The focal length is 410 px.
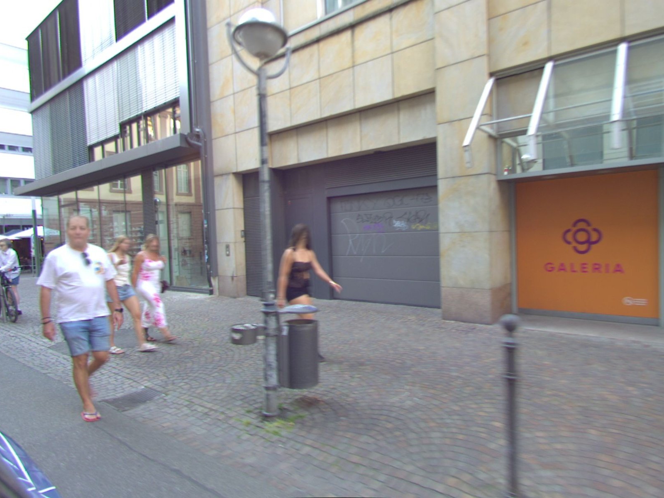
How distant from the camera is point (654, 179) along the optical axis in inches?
232

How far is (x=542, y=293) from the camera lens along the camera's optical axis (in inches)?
273

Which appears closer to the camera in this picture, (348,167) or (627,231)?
(627,231)

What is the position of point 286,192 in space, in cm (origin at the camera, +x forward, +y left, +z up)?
(1015, 111, 135)

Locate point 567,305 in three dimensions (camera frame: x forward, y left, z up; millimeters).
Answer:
(6712, -3873, -895)

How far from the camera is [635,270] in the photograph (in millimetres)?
6105

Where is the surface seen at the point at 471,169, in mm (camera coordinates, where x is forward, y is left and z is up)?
(6527, -2221, 1234)

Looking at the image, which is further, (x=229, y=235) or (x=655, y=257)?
(x=229, y=235)

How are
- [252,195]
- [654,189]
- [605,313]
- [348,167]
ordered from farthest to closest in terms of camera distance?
[252,195], [348,167], [605,313], [654,189]

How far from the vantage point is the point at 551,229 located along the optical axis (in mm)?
6802

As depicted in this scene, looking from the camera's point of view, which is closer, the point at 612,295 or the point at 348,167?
the point at 612,295

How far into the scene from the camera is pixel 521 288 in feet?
23.4

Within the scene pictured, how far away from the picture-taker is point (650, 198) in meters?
5.94

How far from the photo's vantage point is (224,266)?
1075 cm

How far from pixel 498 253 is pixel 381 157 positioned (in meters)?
3.09

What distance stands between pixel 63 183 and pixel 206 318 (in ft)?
37.5

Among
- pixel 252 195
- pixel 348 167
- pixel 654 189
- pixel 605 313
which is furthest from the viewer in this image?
pixel 252 195

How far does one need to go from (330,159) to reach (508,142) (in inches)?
145

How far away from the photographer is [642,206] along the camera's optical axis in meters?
5.99

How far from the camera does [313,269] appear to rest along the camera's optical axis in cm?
539

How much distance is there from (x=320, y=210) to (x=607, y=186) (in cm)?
555

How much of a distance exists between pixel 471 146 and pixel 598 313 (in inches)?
127

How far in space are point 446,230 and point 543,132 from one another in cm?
230
